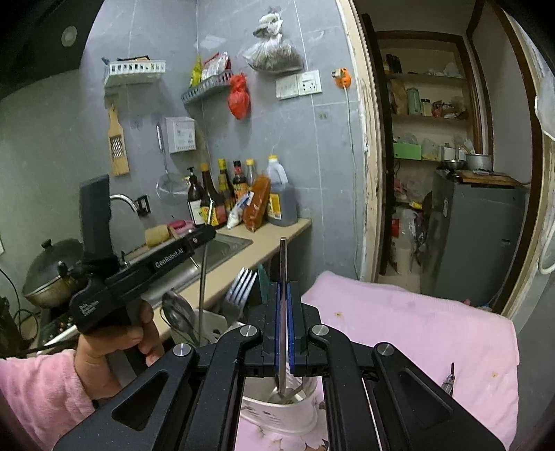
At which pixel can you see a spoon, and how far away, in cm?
(179, 317), 23.0 cm

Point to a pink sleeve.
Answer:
[38, 392]

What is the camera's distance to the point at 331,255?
2.676 ft

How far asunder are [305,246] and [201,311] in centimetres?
66.3

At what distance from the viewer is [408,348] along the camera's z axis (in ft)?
0.845

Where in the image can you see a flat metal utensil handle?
(283, 264)

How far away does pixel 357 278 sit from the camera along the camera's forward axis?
0.792 metres

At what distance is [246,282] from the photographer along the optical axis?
9.45 inches

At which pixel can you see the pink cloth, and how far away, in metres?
[416, 330], 0.281 metres

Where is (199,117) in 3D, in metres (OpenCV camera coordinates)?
(-0.387, -0.571, 0.877)

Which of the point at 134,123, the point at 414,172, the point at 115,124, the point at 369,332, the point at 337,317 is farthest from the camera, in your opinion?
the point at 414,172

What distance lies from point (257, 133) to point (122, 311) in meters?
0.803

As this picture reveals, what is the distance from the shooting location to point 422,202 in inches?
58.03

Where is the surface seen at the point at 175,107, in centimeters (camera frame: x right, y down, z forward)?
(-47.2, -57.8, 76.1)

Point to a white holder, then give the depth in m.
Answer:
(212, 330), 0.238 m

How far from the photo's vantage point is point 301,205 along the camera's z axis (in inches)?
31.66

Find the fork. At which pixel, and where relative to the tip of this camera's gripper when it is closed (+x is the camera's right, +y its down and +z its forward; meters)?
(239,288), offset (-0.046, 0.026, 0.108)

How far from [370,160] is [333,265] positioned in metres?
0.429

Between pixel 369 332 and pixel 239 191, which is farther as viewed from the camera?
pixel 239 191

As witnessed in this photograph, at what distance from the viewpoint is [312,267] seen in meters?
0.891

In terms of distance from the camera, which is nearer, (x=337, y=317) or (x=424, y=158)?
(x=337, y=317)

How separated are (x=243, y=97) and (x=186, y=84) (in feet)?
1.244

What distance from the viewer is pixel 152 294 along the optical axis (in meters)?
0.677
